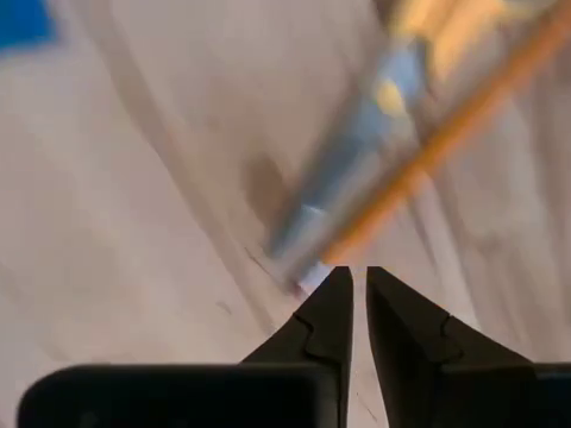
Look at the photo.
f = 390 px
Relative to the camera, the orange pencil at (462, 113) sits at a depth of 15 cm.
From the look of it, pixel (537, 196) is 16 cm from the camera.
The estimated depth of pixel (349, 101) from the camera is 15 cm.
The 3D distance between pixel (102, 127) and the orange pencil at (462, 113) comes to 14 cm.
Between pixel (394, 392) and pixel (55, 65), the one that lies farther from the camera is pixel (55, 65).
